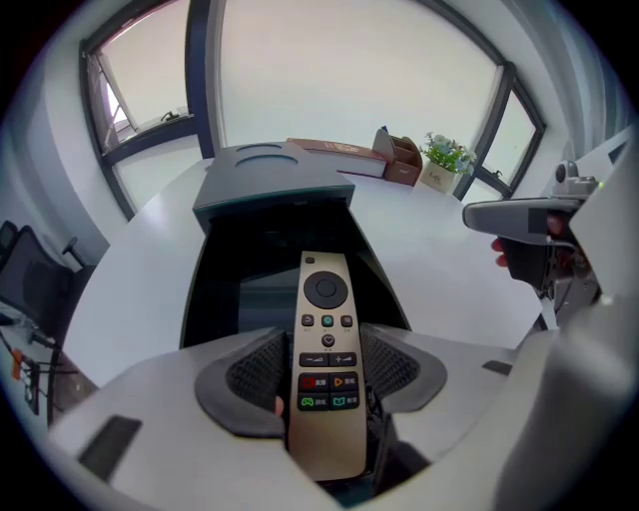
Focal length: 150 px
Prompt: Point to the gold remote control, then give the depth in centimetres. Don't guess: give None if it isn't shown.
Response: x=326, y=349, 8.4 centimetres

